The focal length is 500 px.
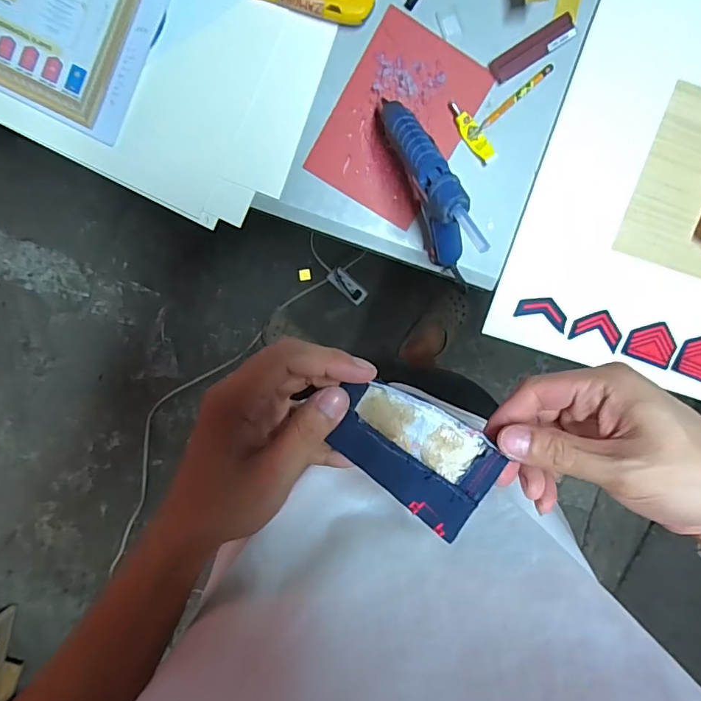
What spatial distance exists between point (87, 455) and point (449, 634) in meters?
1.346

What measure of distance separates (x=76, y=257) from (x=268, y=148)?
0.920m

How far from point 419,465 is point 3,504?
158.8 cm

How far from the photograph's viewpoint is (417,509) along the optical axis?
0.278 m

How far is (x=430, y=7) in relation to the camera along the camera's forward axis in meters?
0.540

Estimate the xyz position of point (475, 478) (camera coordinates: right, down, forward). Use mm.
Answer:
(69, 70, 273)

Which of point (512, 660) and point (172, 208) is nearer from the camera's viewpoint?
point (512, 660)

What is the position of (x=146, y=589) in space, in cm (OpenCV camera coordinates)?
(-10.7, 12.5, 26.1)

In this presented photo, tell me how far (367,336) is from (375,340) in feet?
0.082

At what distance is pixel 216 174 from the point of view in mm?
561

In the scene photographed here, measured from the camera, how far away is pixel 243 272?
4.162 ft

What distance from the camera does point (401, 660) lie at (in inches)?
9.23

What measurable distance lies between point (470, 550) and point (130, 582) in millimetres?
196

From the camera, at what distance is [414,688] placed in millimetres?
220

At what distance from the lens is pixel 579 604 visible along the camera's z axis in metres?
0.265

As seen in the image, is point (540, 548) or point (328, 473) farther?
point (328, 473)

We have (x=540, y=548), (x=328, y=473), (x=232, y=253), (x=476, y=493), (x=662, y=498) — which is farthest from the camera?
(x=232, y=253)

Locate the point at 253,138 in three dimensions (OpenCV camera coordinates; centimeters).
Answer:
(-10.9, -23.8, 55.7)

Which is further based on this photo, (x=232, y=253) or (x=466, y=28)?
(x=232, y=253)

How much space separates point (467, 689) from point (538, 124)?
55.5 cm

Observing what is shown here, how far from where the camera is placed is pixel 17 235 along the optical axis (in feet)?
4.085

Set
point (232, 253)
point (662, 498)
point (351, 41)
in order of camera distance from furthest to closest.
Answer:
point (232, 253)
point (351, 41)
point (662, 498)

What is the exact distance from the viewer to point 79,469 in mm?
1361
